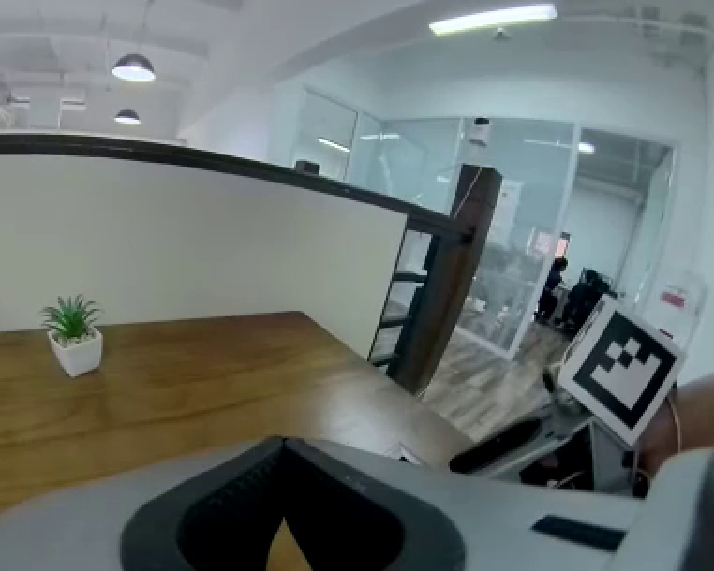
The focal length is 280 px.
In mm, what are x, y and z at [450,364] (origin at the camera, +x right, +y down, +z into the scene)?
(782, 629, 2318)

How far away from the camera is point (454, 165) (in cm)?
313.5

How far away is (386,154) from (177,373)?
3.961m

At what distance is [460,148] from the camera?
3.055 meters

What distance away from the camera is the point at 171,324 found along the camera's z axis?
0.378 metres

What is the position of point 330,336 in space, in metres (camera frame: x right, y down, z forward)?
(-0.046, 0.092, 0.511)

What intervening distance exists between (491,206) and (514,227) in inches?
73.16

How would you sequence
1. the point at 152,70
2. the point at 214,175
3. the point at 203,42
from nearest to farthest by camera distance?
the point at 214,175, the point at 152,70, the point at 203,42

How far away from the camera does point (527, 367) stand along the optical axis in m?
2.718

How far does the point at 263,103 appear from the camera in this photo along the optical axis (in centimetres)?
262.4

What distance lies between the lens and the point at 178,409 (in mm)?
236

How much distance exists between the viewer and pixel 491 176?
1139 millimetres

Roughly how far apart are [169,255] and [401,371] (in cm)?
108.1

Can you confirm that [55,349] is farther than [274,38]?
No

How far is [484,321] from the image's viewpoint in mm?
2996

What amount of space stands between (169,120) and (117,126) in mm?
922

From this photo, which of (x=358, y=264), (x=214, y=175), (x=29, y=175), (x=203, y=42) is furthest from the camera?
(x=203, y=42)

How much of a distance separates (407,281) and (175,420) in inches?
33.77

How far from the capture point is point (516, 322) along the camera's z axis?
9.160 feet

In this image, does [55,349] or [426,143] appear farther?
[426,143]

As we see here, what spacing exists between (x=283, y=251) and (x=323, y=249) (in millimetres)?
95

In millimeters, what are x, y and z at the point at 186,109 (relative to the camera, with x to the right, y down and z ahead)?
(-2643, -3049, 3716)

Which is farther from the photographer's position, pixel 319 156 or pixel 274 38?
pixel 319 156
